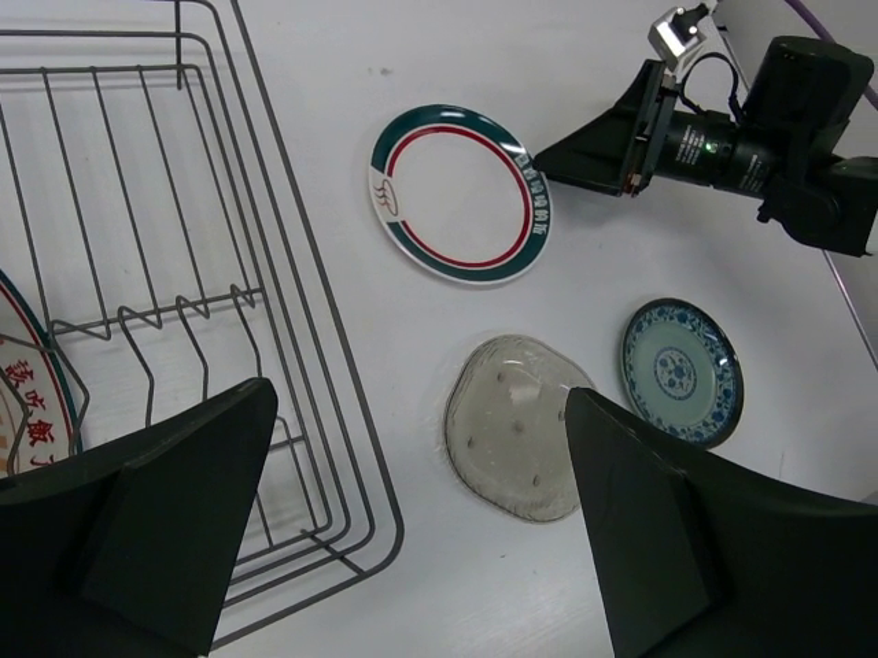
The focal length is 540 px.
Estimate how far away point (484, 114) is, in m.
0.538
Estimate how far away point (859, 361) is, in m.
0.650
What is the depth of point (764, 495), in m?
0.071
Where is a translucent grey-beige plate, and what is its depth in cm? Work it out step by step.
Pixel: (504, 414)
Endpoints: (505, 511), (527, 338)
Size in pixels = √((527 - 505)² + (511 - 338)²) = 174 px
Actual size ≈ 14.8 cm
Distance = focal length × actual size / size in pixels = 540 × 14.8 / 174 = 45.9 cm
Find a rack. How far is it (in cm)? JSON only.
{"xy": [159, 250], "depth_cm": 38.6}
